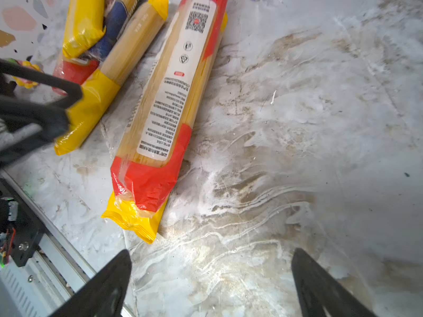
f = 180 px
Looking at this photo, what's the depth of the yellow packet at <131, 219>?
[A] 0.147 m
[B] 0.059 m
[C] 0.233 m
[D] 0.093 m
[C]
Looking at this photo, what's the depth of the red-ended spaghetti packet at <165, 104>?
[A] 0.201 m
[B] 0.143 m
[A]
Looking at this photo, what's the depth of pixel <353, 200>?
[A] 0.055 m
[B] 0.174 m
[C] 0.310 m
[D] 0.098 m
[B]
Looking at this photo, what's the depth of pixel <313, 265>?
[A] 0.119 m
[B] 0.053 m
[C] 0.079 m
[C]
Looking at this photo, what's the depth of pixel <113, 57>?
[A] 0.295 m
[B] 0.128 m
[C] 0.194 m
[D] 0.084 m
[A]
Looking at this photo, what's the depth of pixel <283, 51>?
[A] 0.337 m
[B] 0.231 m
[B]
